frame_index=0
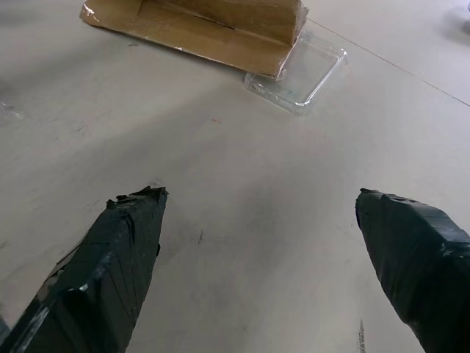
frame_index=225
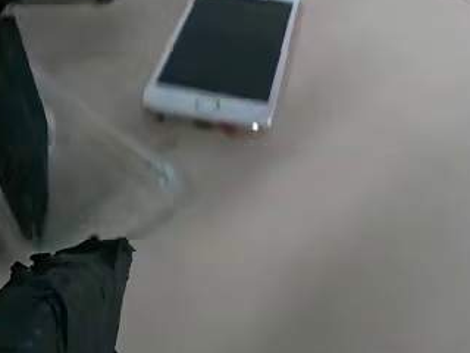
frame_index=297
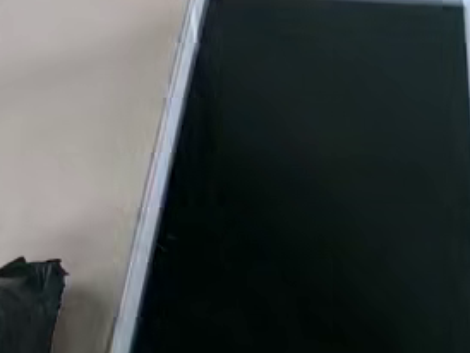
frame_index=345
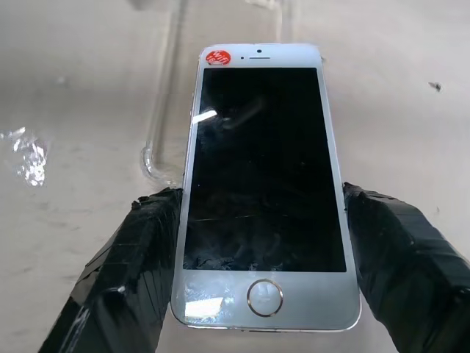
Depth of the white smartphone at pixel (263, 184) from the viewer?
4.0 inches
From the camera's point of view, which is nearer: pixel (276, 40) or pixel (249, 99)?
Pixel (249, 99)
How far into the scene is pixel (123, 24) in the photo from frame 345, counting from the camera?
5.3 inches
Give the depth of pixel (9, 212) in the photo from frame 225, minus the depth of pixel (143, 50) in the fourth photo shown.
2.6 inches
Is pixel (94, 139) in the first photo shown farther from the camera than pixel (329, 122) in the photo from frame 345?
Yes
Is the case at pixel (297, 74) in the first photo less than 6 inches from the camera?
No
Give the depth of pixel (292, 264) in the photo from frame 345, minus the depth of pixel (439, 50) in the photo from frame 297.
-1.4 inches
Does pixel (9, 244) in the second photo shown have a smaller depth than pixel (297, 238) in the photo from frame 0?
No
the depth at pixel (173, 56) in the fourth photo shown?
5.3 inches
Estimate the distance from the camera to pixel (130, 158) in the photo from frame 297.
4.7 inches
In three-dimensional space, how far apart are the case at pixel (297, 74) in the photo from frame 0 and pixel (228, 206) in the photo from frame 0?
5.8 inches
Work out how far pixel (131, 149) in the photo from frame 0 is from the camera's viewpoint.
7.2 inches
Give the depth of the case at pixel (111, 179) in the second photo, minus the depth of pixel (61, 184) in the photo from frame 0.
2.2 inches
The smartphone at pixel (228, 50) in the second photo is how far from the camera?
10.5 inches
